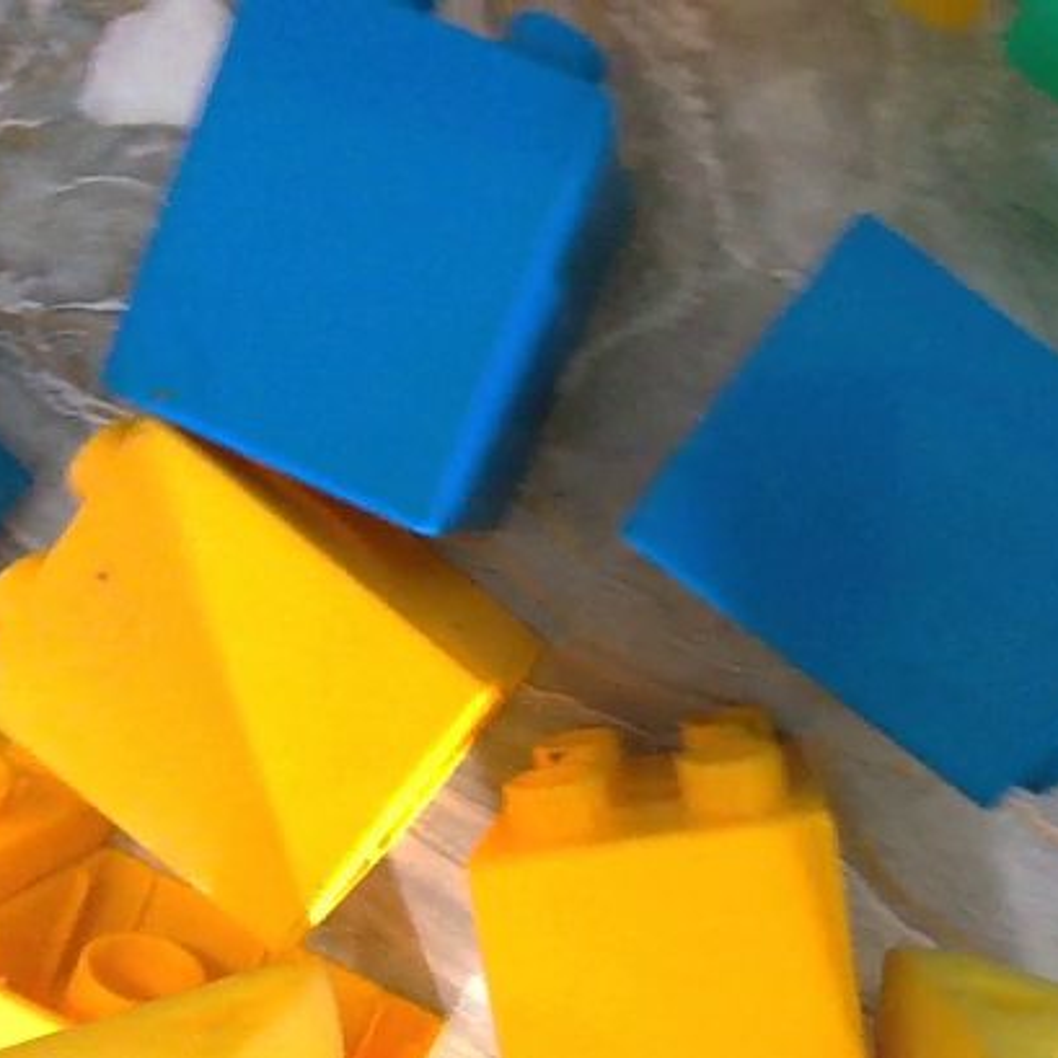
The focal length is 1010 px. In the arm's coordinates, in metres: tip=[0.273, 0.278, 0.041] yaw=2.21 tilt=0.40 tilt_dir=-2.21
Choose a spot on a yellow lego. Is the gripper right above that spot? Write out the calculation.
Yellow lego: pixel (660, 911)
Where the gripper would land: (609, 1004)
Error right in the picture ≈ 0.006 m
Error up in the picture ≈ 0.011 m
Picture right, in the arm's axes = (cos(yaw), sin(yaw)) = (cos(2.21), sin(2.21)) = (-0.597, 0.803)
Picture up, in the arm's axes = (-sin(yaw), cos(yaw)) = (-0.803, -0.597)
Move = error right * picture right + error up * picture up = 0.006 * (-0.597, 0.803) + 0.011 * (-0.803, -0.597) = (-0.012, -0.002) m
New position = tip + move = (0.273, 0.278) + (-0.012, -0.002) = (0.261, 0.276) m
Distance to move = sqrt((-0.012)^2 + (-0.002)^2) = 0.012 m
Lined up (within 0.02 m)? 0.012 < 0.02, so yes
